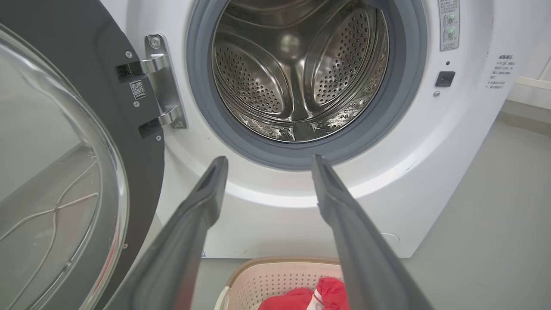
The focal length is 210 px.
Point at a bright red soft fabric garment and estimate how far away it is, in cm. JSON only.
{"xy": [295, 299], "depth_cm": 44.3}
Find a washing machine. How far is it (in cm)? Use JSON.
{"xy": [153, 99], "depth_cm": 28.5}
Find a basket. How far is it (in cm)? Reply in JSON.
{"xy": [268, 276], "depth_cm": 44.5}
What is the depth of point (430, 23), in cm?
26.8
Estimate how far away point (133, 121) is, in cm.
26.6
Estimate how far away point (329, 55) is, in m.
0.654
